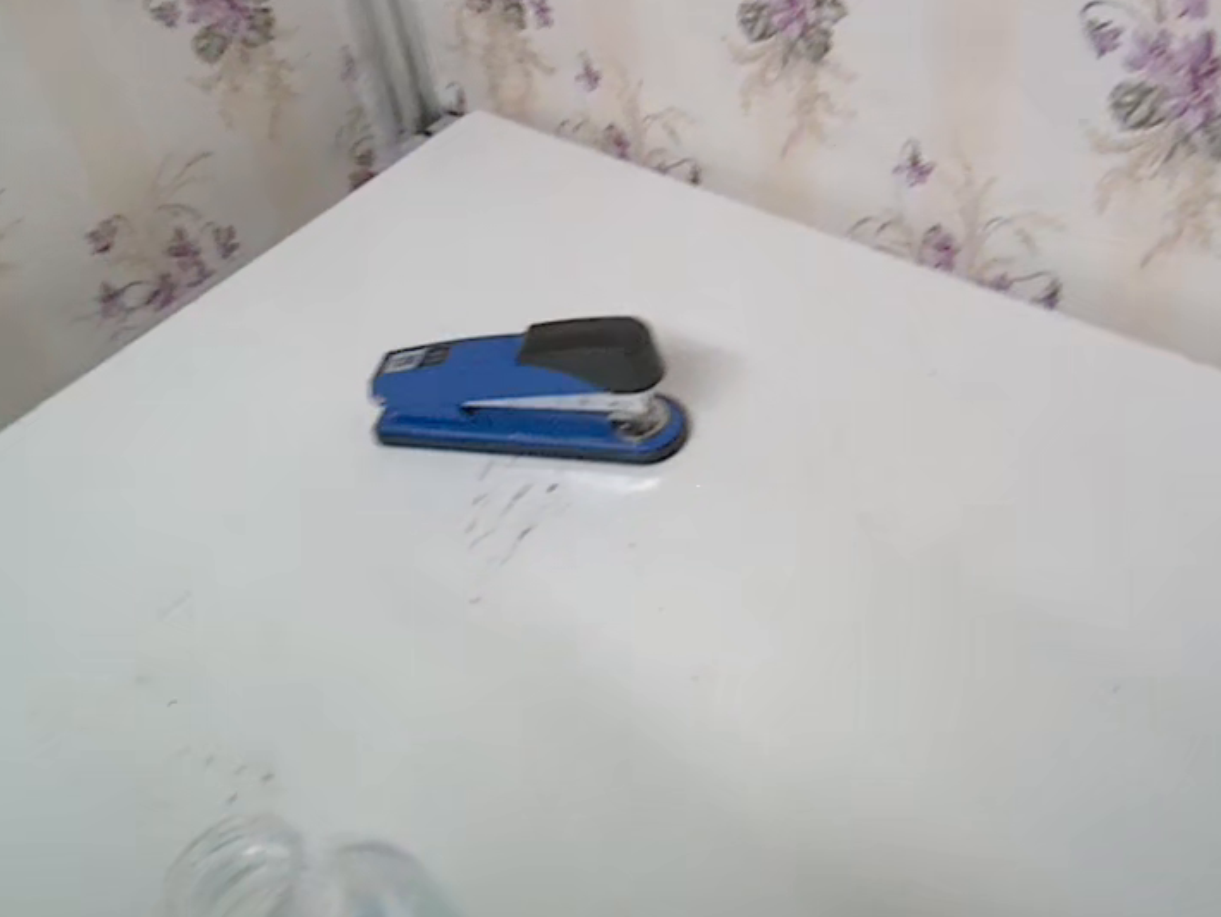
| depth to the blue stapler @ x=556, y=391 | 53.5 centimeters |
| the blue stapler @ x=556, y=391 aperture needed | 5.7 centimeters |
